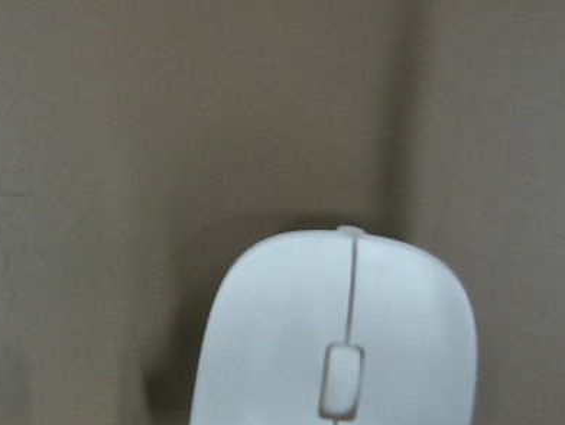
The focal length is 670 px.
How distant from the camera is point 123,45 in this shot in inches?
5.12

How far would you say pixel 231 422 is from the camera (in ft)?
0.44

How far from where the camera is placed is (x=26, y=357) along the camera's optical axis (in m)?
0.15

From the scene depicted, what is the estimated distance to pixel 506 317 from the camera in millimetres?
154

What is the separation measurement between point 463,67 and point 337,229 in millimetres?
41

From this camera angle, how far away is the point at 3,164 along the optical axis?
0.14 metres

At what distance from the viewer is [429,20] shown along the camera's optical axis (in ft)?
0.43

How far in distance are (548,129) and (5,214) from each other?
0.12m

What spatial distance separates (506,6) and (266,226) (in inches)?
2.53

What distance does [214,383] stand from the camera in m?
0.13

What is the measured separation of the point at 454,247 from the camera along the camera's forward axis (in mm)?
148

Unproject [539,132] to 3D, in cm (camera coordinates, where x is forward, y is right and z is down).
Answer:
(14.0, 5.2, -1.6)

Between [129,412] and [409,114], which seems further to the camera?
[129,412]

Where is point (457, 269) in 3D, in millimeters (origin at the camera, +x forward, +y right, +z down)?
(149, 38, 13)

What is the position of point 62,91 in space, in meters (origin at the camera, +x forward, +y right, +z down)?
(0.132, -0.044, -0.024)

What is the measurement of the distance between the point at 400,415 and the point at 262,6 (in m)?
0.09

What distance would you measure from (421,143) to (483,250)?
0.093ft

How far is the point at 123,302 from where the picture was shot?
148 millimetres

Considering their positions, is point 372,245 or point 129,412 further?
point 129,412

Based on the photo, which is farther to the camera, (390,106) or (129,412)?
(129,412)

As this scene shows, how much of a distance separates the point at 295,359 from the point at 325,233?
26 mm
